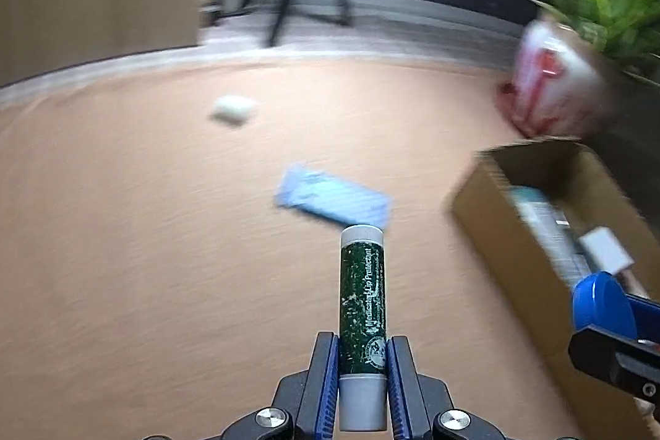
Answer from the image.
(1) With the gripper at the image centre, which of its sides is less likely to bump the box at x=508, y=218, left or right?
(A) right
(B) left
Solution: (B) left
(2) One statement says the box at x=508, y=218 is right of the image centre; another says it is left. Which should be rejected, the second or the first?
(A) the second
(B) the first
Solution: (A) the second
